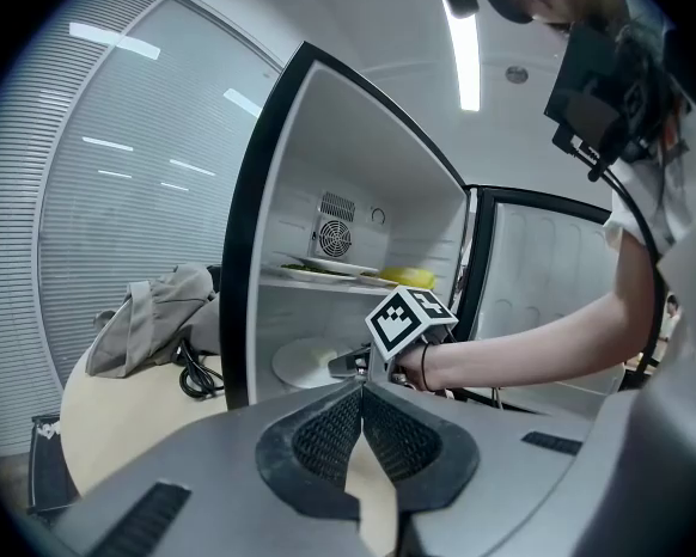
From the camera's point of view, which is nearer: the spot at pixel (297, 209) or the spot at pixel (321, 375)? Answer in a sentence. Of the spot at pixel (297, 209) and the spot at pixel (321, 375), the one in front from the camera's view is the spot at pixel (321, 375).
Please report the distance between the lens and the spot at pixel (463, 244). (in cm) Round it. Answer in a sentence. The distance from the camera to the spot at pixel (463, 244) is 34cm.
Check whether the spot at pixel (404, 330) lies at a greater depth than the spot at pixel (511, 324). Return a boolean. False
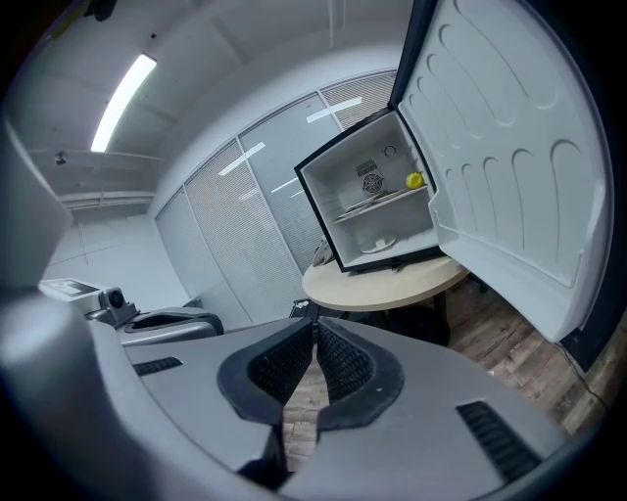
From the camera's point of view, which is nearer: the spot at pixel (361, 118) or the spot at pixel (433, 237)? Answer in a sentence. Of the spot at pixel (361, 118) and the spot at pixel (433, 237), the one in front from the camera's view is the spot at pixel (433, 237).
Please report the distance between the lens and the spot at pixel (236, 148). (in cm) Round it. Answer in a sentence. The distance from the camera to the spot at pixel (236, 148) is 153cm.
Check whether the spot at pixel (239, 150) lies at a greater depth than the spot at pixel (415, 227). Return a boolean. True
